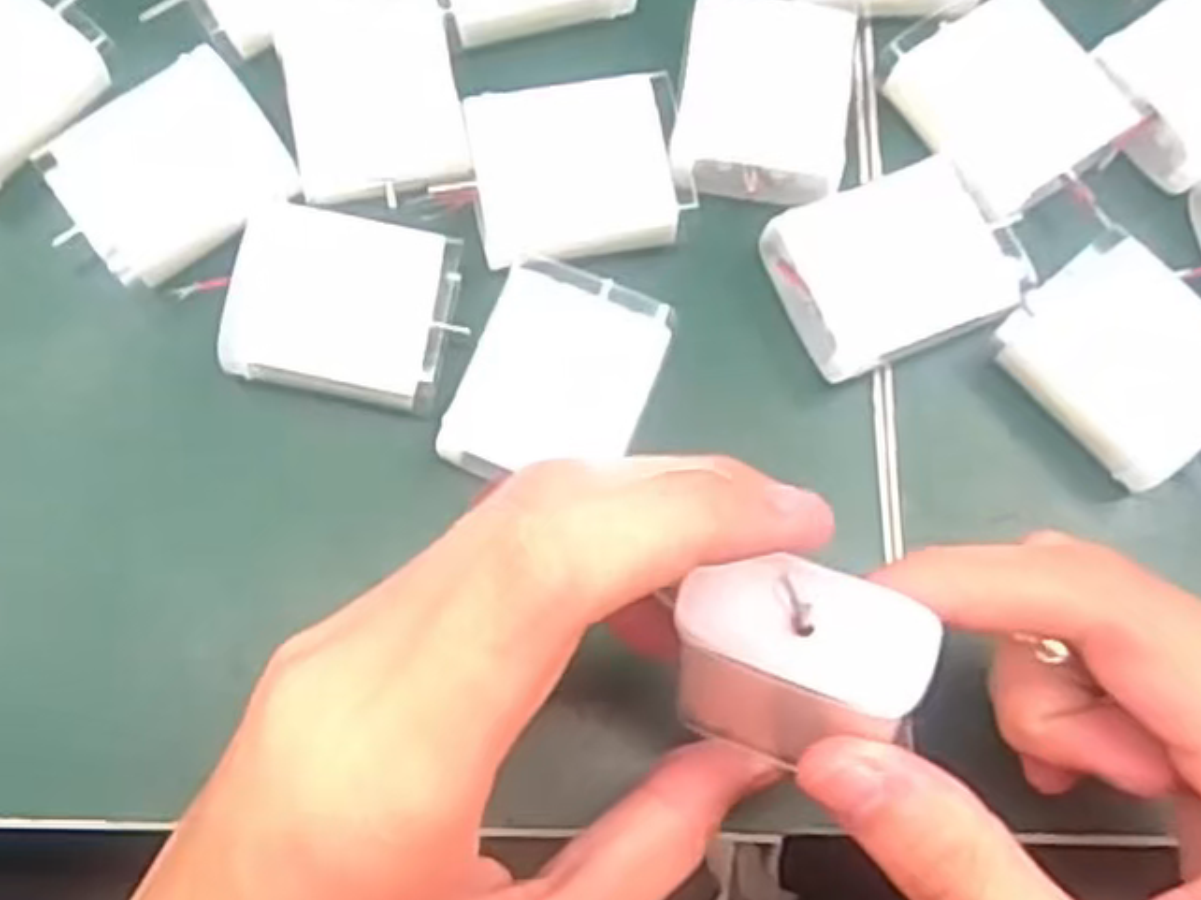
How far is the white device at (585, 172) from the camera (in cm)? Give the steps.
Edges: (475, 184), (669, 156)
True span ≈ 4.7 cm
Span in pixels = √((669 − 475)² + (184 − 156)²) = 196 px
Focal length ≈ 1250 px
Distance from the camera = focal length × true span ÷ span in pixels = 1250 × 4.7 ÷ 196 = 30.0 cm
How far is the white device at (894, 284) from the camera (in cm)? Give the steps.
Edges: (796, 336), (1013, 244)
True span ≈ 5.7 cm
Span in pixels = √((1013 − 796)² + (336 − 244)²) = 236 px
Distance from the camera = focal length × true span ÷ span in pixels = 1250 × 5.7 ÷ 236 = 30.2 cm
